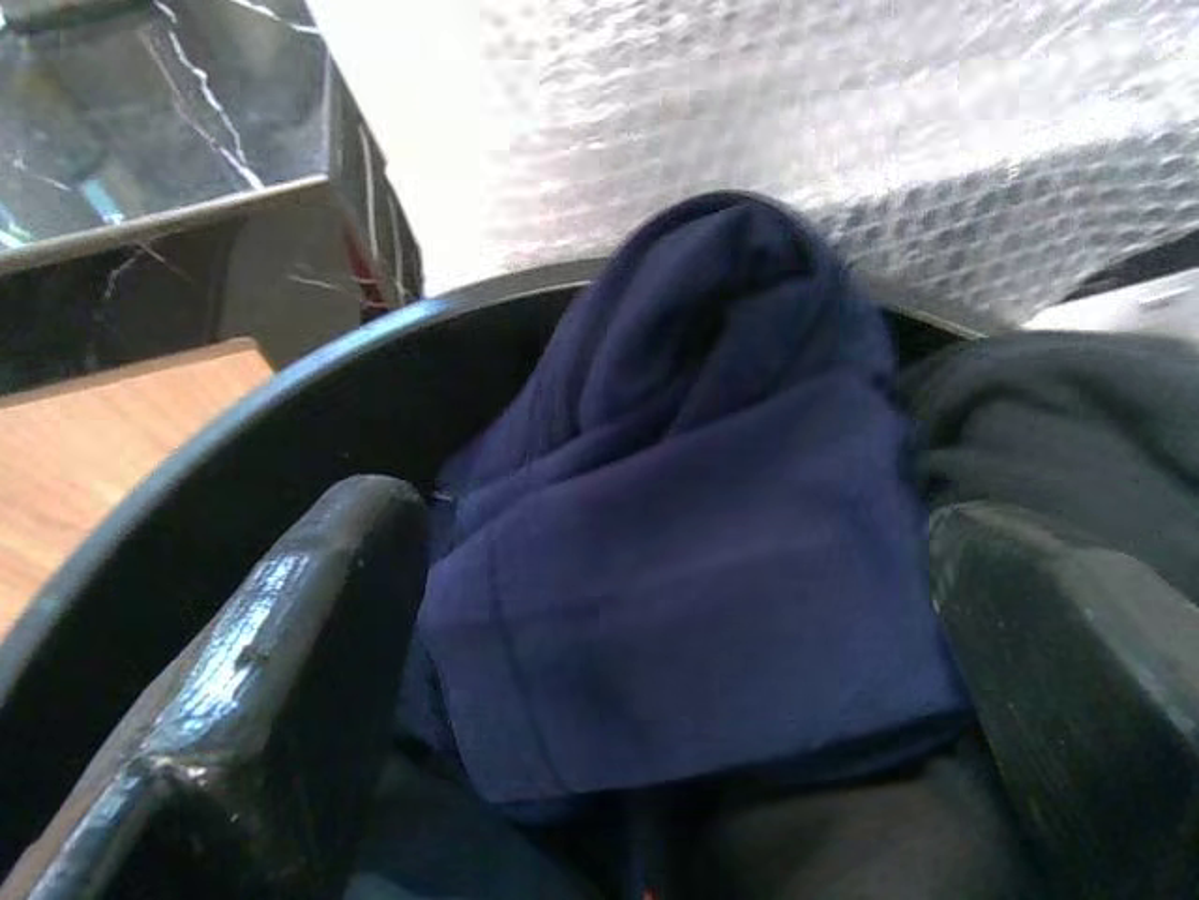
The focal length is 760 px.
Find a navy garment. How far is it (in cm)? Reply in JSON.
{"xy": [677, 591], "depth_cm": 16.2}
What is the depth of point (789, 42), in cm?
17.8
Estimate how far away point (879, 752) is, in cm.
14.2
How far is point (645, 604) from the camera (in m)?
0.165
